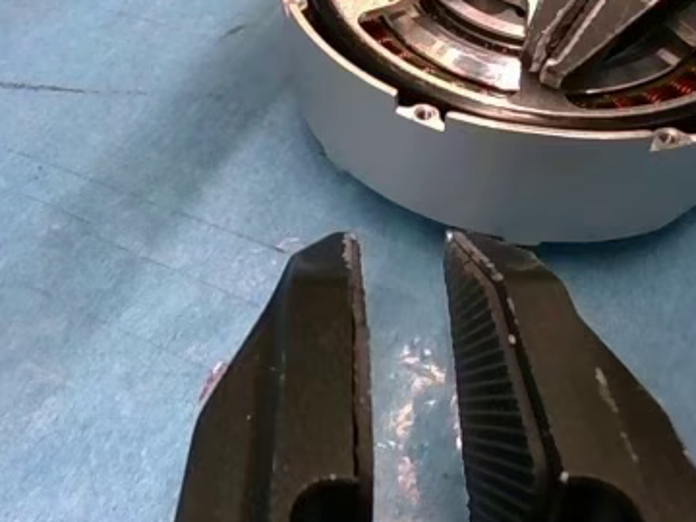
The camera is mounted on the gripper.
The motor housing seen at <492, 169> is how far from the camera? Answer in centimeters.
11.4 cm
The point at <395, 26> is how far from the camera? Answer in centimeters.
12.6 cm
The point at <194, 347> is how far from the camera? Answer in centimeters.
12.6 cm
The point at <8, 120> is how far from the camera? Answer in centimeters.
15.6 cm
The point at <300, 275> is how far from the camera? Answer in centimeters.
8.5 cm
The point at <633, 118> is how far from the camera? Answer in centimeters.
11.0 cm
